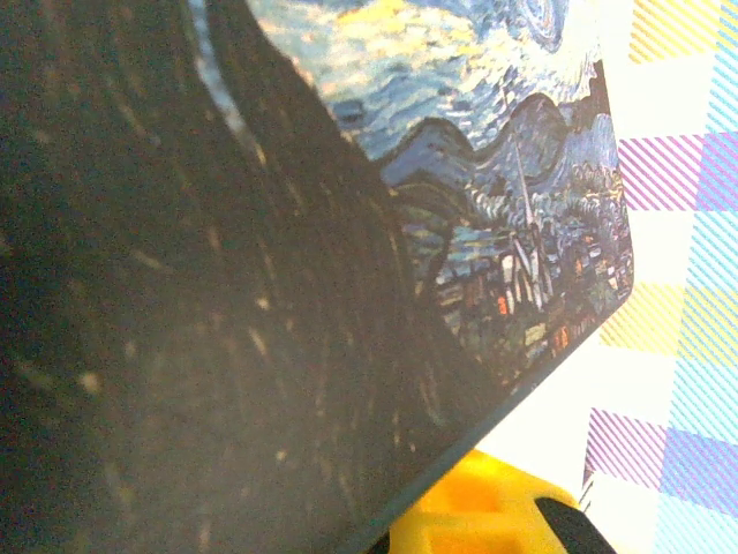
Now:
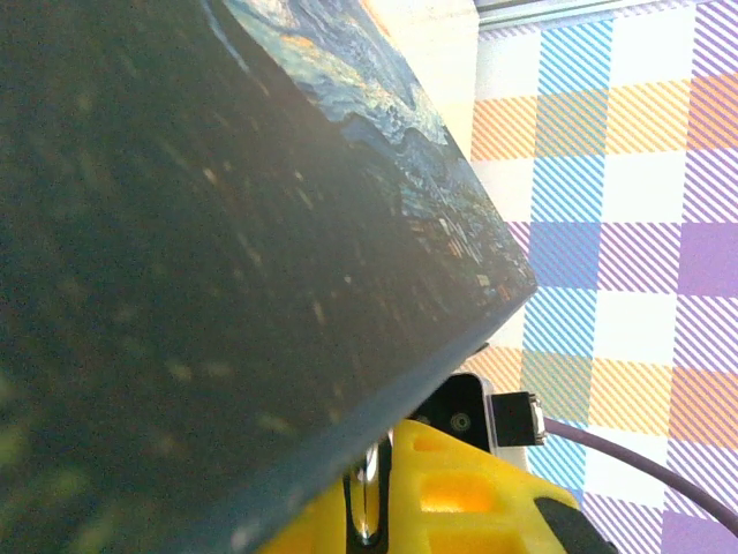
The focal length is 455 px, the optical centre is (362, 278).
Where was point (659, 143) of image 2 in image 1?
out of view
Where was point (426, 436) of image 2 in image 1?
moved
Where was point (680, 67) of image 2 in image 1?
out of view
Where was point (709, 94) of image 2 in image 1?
out of view
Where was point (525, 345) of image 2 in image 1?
[689, 281]
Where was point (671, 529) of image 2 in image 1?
out of view
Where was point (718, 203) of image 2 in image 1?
out of view
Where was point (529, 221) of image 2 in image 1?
[703, 132]
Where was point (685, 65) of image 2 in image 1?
out of view
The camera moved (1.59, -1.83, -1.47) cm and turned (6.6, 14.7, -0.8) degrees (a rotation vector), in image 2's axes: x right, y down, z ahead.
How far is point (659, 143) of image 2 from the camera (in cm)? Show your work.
In image 1: out of view, so can't triangulate
Depth by eye ≈ 56.1 cm
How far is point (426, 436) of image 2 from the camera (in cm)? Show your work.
In image 1: it moved, so can't triangulate
Depth by eye ≈ 8.2 cm
